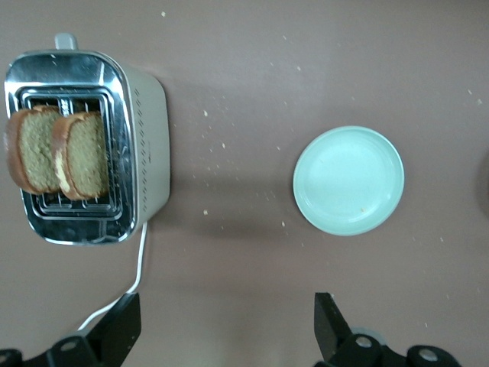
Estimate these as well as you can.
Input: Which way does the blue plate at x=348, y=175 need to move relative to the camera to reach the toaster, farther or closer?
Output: closer
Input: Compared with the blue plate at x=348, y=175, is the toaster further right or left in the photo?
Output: left
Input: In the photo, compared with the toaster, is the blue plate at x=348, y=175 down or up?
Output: down
